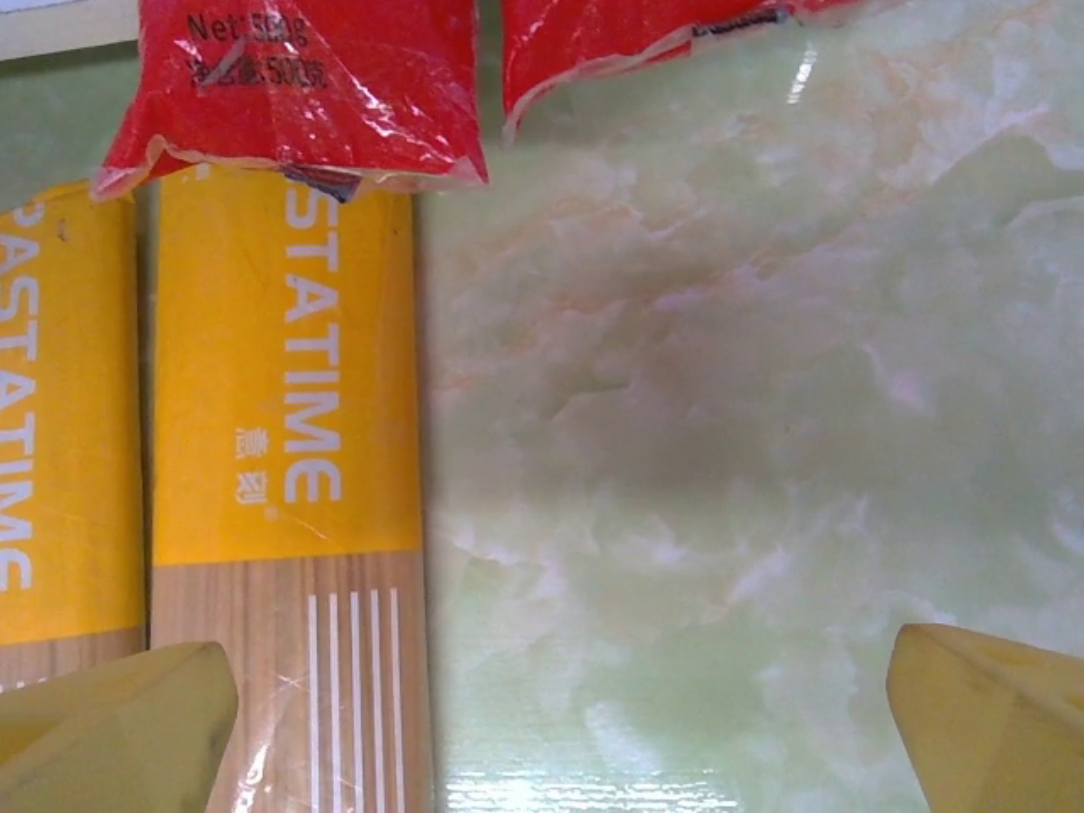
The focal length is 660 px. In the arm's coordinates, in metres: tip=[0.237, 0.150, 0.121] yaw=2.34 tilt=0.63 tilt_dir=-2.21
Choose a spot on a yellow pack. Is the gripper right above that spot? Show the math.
Yellow pack: at (280, 424)
Going straight down, the gripper lands at: (602, 592)
Error right in the picture ≈ -0.090 m
Error up in the picture ≈ 0.051 m
Picture right, in the arm's axes = (cos(yaw), sin(yaw)) = (cos(2.34), sin(2.34)) = (-0.696, 0.718)
Picture up, in the arm's axes = (-sin(yaw), cos(yaw)) = (-0.718, -0.696)
Move = error right × picture right + error up × picture up = -0.090 × (-0.696, 0.718) + 0.051 × (-0.718, -0.696) = (0.026, -0.100) m
Target = tip + move = (0.237, 0.150) + (0.026, -0.100) = (0.263, 0.050) m
Distance to move = √(0.026² + (-0.100)²) = 0.103 m
Lined up (within 0.02 m)? 0.103 ≥ 0.02, so no
